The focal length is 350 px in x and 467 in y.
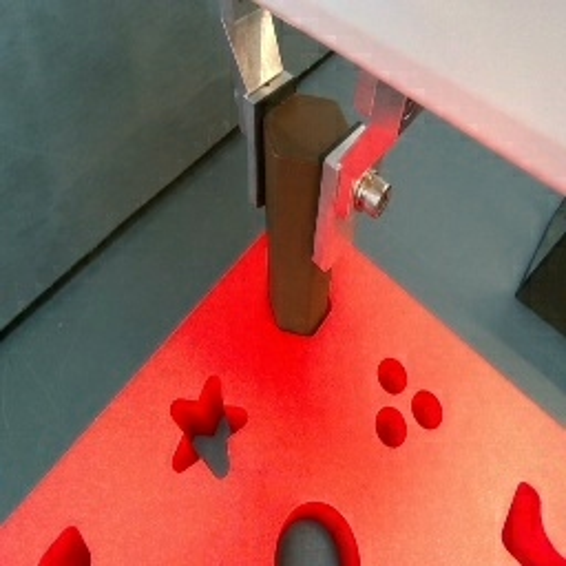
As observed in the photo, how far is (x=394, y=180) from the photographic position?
30.5 cm

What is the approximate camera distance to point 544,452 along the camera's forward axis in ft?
0.526

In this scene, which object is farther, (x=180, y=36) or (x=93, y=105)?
(x=180, y=36)

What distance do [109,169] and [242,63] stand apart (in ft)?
0.631

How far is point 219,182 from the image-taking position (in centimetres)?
30.5

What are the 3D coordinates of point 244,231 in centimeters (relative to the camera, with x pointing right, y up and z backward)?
(-2.6, 3.3, -28.2)

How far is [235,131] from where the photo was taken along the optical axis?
334mm

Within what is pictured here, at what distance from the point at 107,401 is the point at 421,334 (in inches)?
7.68

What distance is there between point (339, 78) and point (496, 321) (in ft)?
0.786

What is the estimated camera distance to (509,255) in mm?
269

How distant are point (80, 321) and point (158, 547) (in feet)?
0.496

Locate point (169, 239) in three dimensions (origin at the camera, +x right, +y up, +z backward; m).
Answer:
(-0.086, 0.028, -0.279)

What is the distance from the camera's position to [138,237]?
0.280 m

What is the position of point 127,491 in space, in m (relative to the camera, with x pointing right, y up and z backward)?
(-0.067, -0.070, -0.155)

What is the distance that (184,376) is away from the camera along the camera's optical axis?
178 millimetres

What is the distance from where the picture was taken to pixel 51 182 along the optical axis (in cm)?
24.8

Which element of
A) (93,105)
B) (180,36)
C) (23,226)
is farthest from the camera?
(180,36)

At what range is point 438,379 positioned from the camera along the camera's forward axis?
176 mm

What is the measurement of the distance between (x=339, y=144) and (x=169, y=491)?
0.433 ft

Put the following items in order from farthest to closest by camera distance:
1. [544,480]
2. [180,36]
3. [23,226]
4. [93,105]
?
1. [180,36]
2. [93,105]
3. [23,226]
4. [544,480]

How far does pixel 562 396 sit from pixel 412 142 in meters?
0.195

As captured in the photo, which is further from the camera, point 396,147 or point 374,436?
point 396,147

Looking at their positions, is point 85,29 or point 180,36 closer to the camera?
point 85,29
